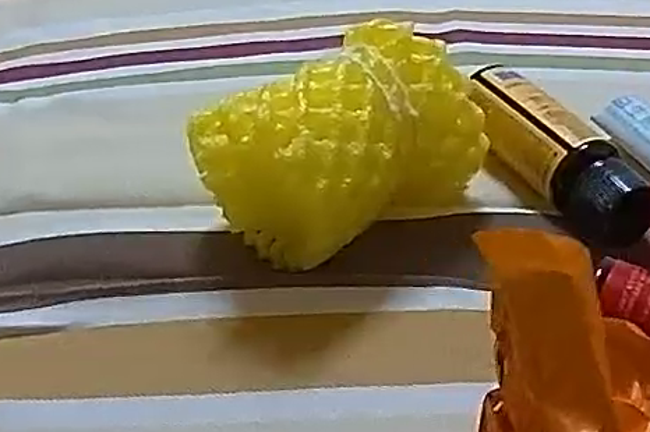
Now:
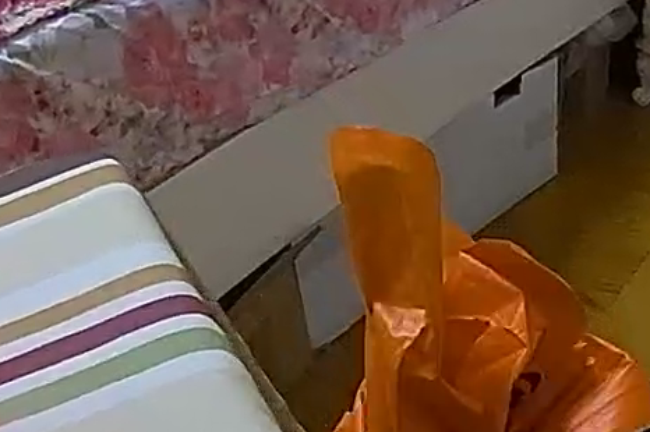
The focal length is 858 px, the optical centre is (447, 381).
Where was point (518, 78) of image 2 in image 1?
out of view
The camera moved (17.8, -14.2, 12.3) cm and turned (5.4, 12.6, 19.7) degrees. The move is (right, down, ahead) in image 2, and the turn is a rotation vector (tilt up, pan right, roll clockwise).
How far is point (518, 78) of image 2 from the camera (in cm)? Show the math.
In image 1: out of view, so can't triangulate
Depth ≈ 134.2 cm
